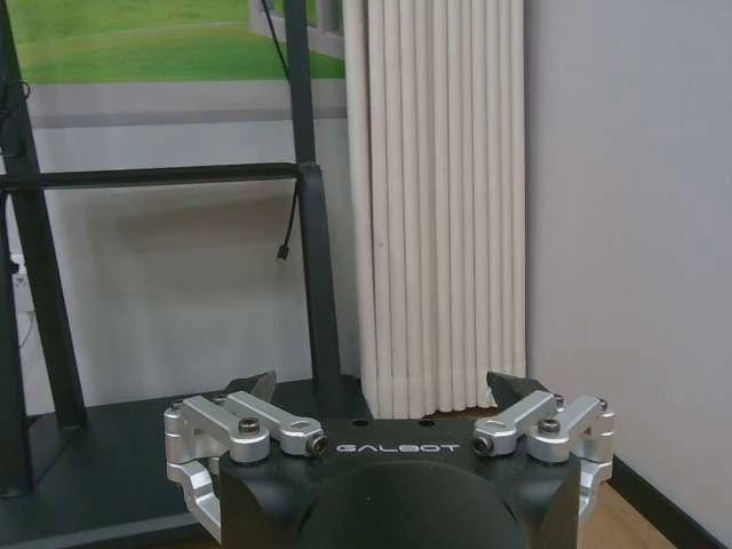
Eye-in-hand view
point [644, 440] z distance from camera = 74 centimetres
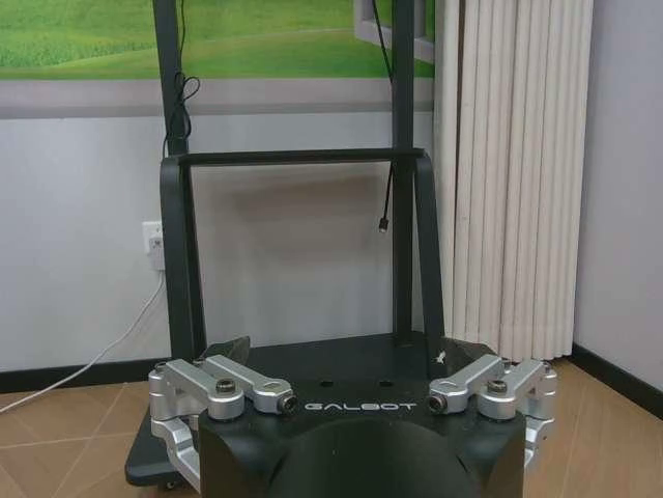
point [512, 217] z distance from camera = 102 centimetres
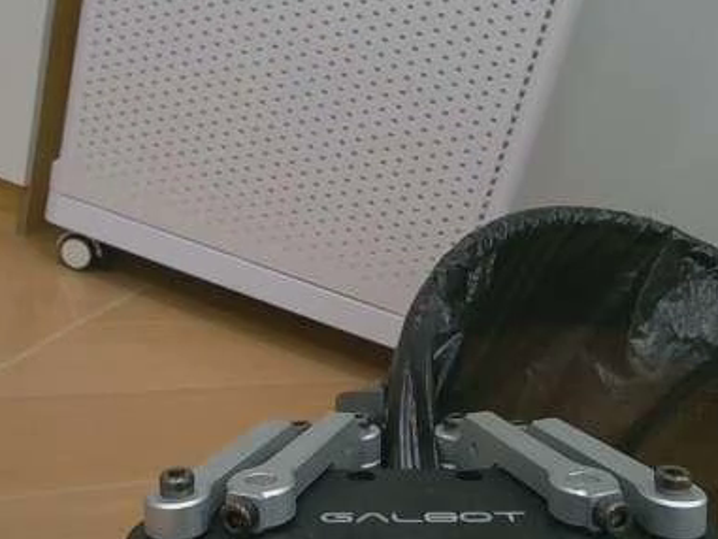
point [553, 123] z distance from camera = 126 centimetres
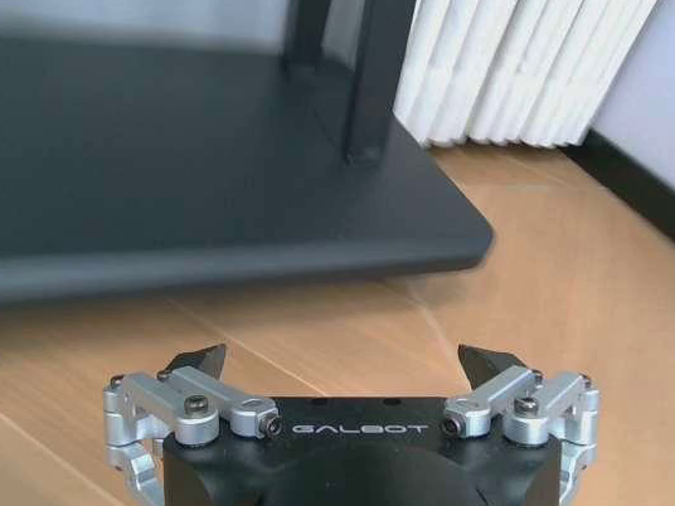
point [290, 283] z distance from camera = 37 centimetres
